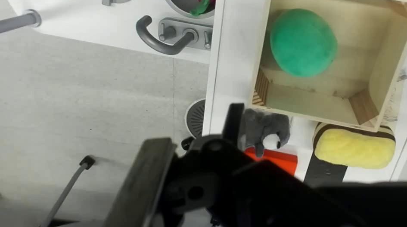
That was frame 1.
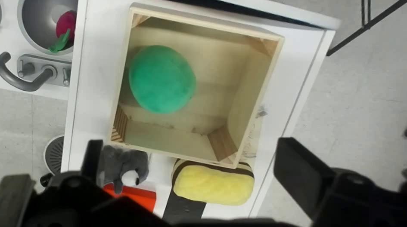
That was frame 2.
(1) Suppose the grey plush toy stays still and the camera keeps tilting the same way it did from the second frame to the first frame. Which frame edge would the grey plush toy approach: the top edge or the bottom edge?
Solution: The top edge
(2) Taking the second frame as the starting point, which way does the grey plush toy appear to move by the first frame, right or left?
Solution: Right
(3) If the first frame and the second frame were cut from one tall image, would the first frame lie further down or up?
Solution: Down
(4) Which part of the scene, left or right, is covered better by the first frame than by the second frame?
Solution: Left
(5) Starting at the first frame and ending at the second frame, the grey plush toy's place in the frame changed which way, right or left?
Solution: Left
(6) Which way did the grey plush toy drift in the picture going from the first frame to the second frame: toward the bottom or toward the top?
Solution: Toward the bottom
